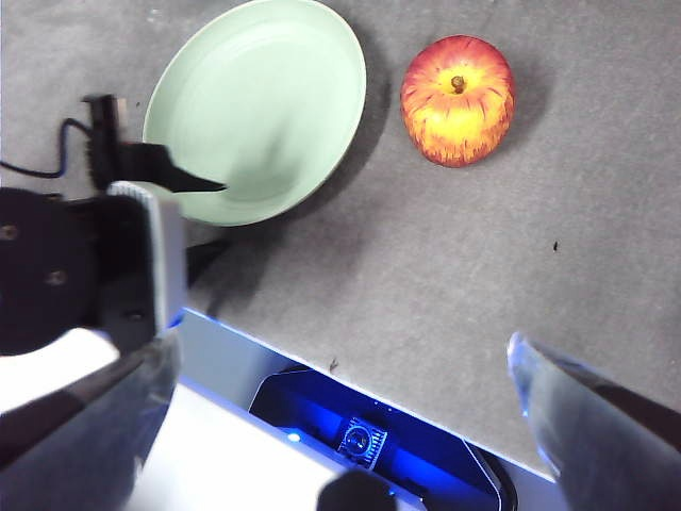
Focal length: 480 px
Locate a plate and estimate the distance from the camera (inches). column 267, row 96, 16 inches
